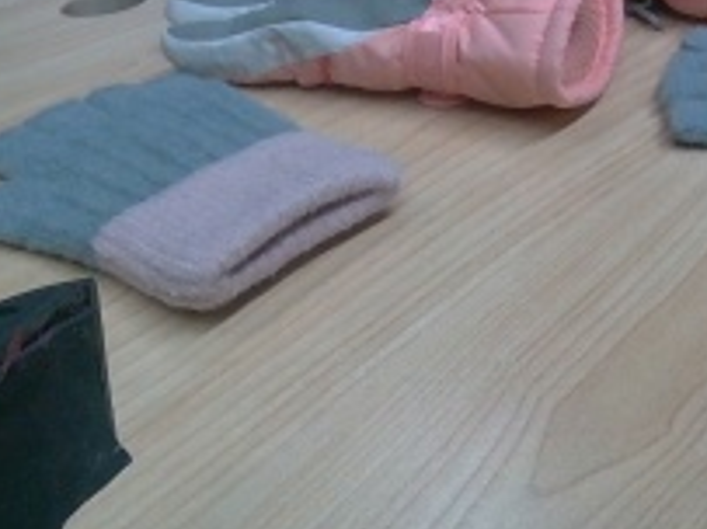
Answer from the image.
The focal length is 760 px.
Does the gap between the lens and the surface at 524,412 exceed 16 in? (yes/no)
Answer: no
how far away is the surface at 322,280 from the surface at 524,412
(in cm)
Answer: 7.3 cm
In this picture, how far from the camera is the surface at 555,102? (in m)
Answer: 0.264 m
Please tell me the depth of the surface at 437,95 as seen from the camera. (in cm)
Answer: 29.5 cm
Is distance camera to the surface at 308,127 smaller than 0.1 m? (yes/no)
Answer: no
